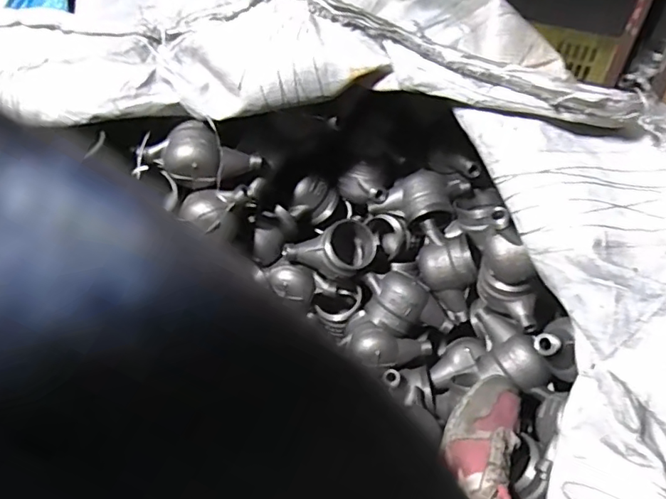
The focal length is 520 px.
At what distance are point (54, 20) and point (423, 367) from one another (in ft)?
2.27

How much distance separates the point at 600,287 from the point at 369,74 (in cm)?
33.9

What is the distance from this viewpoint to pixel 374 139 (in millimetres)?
806

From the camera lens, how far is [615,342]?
1.706 ft

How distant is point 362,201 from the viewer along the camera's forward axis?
2.776 feet

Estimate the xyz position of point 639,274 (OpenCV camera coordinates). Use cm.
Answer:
(29.7, 2.5, 50.5)

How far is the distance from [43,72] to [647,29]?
0.94 meters

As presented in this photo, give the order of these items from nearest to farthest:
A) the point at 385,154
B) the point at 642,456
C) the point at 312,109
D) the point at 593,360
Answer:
the point at 642,456
the point at 593,360
the point at 312,109
the point at 385,154

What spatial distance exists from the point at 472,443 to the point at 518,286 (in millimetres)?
211

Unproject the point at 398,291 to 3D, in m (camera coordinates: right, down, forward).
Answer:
(0.097, 0.061, 0.767)

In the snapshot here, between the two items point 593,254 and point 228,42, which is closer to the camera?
point 593,254

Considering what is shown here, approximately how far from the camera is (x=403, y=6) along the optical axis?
1.946 feet

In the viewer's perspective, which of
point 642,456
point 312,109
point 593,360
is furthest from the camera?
point 312,109

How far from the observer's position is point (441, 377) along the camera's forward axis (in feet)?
2.58

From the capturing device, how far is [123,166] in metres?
0.68

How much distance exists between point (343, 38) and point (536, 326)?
1.429ft

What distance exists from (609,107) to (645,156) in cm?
7.5

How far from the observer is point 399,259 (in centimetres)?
83.6

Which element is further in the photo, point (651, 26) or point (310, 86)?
point (651, 26)

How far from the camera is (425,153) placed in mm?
844

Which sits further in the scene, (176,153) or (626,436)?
(176,153)

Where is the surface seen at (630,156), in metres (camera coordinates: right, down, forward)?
(0.305, -0.095, 0.533)

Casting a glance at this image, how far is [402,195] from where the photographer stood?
80.4 cm
